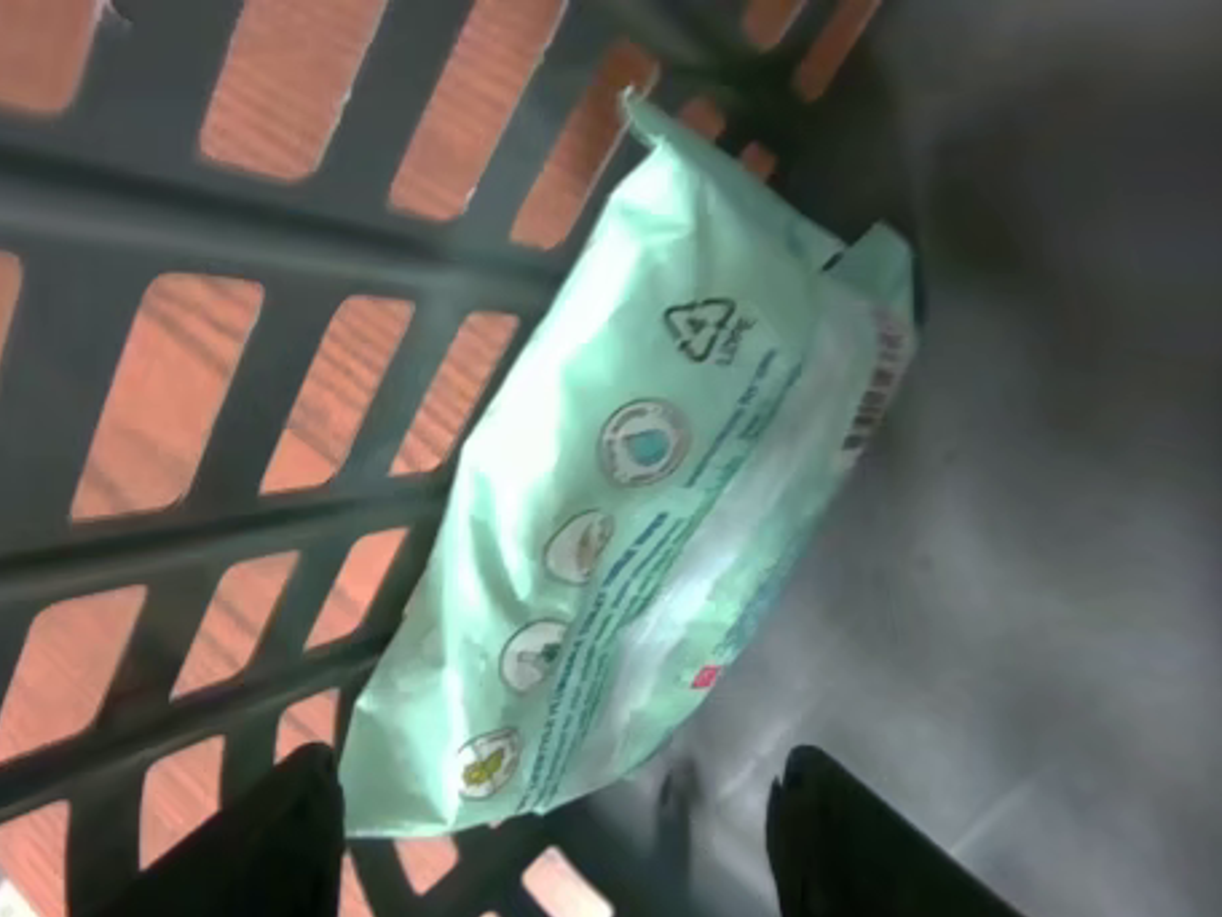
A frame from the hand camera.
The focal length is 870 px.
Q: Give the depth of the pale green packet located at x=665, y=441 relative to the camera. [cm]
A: approximately 12.1cm
